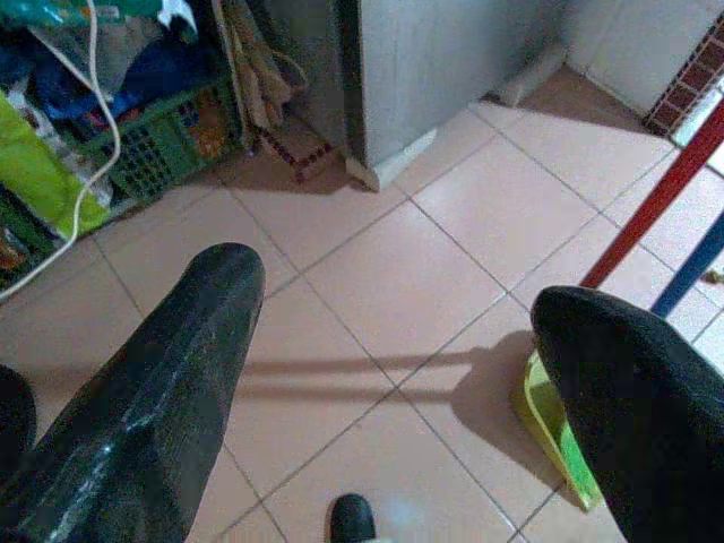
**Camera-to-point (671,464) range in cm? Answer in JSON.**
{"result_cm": 6.1}

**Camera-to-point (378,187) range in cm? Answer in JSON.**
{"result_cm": 98.3}

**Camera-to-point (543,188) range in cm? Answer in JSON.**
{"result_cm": 100.1}

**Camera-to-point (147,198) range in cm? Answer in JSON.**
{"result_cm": 91.5}

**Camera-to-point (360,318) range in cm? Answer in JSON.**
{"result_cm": 87.5}

